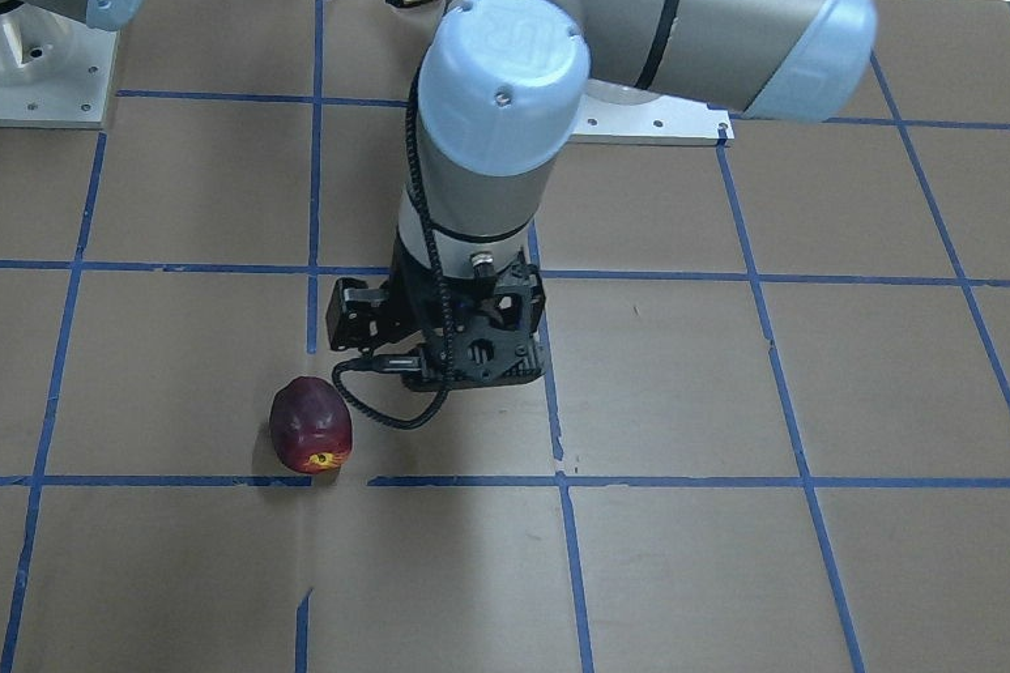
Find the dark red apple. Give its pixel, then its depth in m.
(310, 420), 0.804 m
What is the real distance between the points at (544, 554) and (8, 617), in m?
0.471
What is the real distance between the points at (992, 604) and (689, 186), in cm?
51.5
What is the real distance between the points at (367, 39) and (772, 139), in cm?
51.0
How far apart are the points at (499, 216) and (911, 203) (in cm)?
80.1
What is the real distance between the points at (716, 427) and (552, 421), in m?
0.163
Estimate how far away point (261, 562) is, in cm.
81.2
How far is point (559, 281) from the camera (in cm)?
98.4
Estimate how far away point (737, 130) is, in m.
1.095
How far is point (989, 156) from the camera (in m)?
1.096
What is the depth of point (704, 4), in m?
0.468
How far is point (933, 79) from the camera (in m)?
1.159
